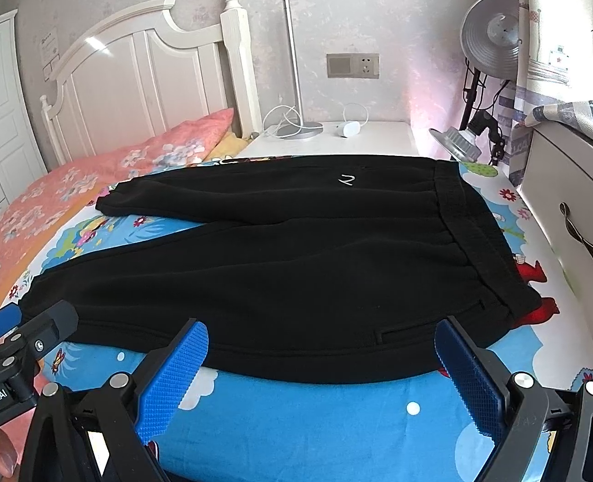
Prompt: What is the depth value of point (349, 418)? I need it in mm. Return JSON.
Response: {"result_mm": 205}

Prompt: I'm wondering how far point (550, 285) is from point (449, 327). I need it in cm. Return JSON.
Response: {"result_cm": 31.3}

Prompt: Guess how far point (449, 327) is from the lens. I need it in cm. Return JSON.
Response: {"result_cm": 9.5}

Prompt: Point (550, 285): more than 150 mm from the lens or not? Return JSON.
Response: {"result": true}

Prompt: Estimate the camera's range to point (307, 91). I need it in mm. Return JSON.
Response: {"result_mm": 893}

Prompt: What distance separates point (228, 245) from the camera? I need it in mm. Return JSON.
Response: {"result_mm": 389}

